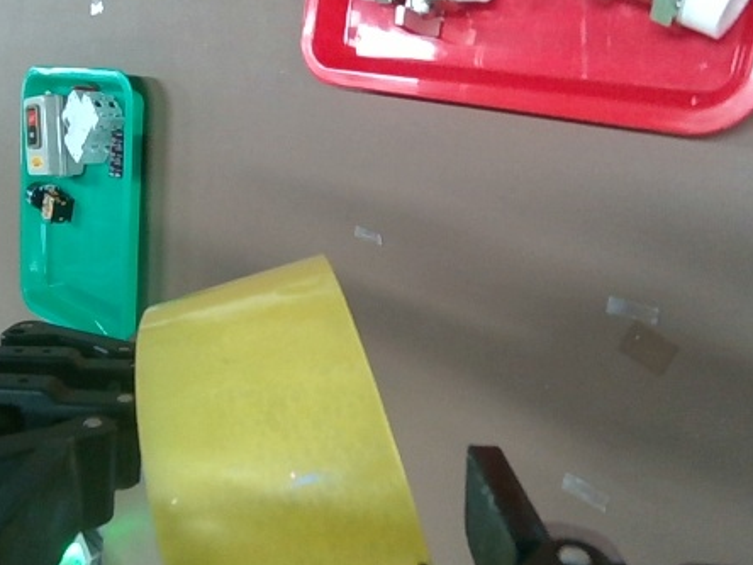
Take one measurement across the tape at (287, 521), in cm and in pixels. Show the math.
Real size ≈ 6.3 cm
Edges: (151, 504), (393, 436)
Size in the image = √((393 − 151)² + (504 − 436)²) = 251 px
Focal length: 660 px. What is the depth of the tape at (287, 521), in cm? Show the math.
Depth = focal length × real size / size in the image = 660 × 6.3 / 251 = 16.6 cm
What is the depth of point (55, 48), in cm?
86.4
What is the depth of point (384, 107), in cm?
52.5
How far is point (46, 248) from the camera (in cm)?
91.5
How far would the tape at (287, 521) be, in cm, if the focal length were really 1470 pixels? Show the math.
Depth = focal length × real size / size in the image = 1470 × 6.3 / 251 = 36.9 cm
